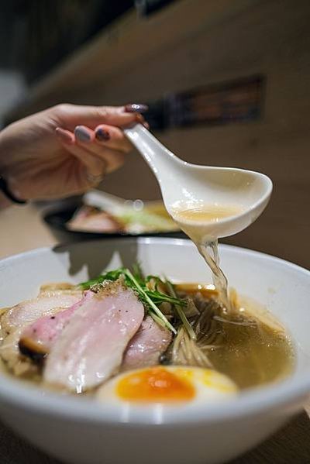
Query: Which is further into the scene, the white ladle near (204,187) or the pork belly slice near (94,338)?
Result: The white ladle.
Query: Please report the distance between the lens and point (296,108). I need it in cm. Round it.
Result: 56cm.
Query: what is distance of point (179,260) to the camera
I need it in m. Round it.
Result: 0.45m.
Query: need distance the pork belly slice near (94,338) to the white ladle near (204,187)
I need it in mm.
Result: 144mm.
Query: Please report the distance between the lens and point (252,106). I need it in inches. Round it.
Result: 24in.
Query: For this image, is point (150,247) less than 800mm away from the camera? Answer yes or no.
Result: Yes.
